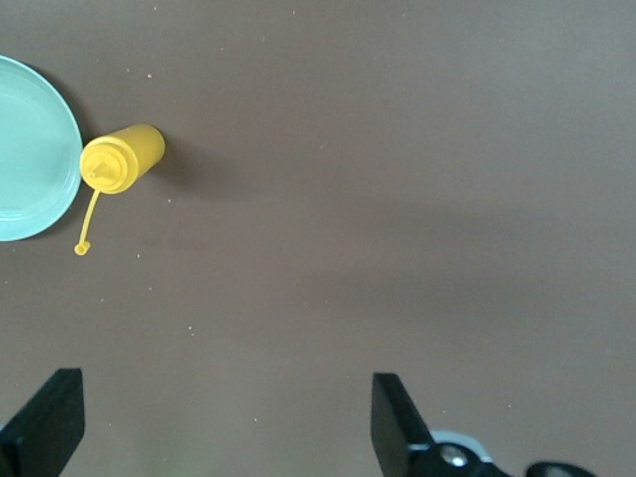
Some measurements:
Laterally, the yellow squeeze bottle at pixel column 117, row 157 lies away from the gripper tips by 0.10 meters left.
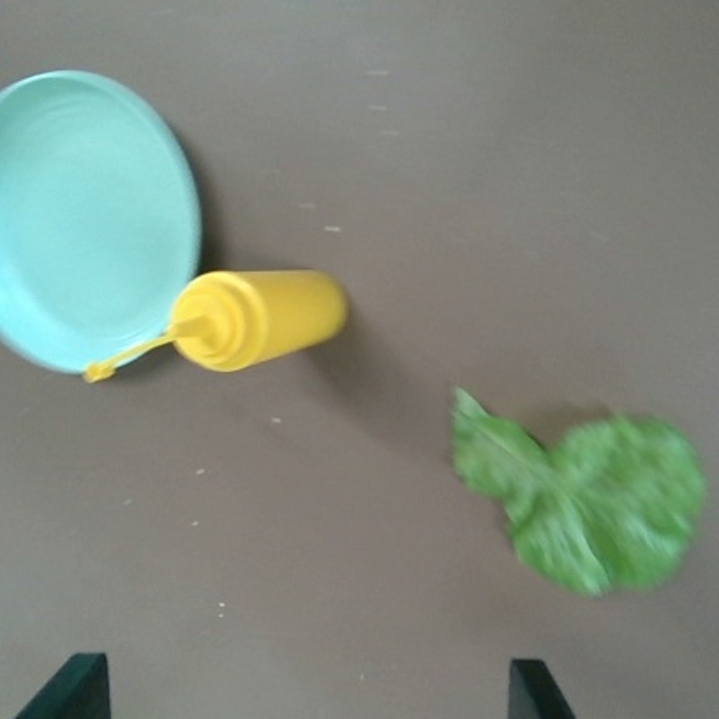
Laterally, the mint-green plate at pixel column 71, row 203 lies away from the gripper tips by 0.19 meters left.
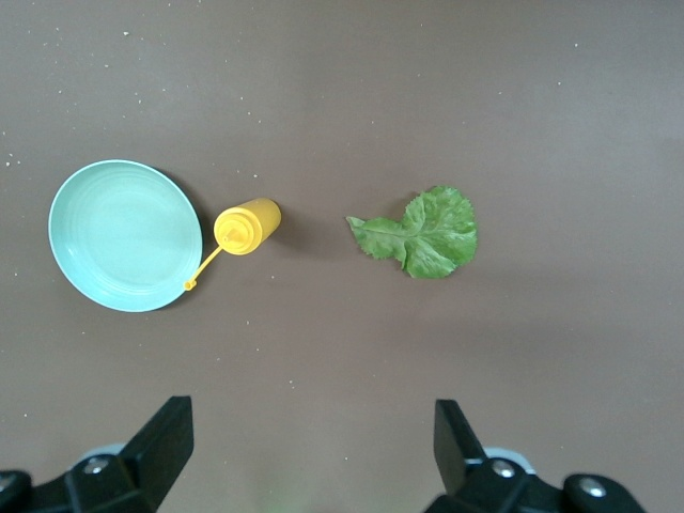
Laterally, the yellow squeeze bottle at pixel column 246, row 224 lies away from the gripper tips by 0.08 meters left.
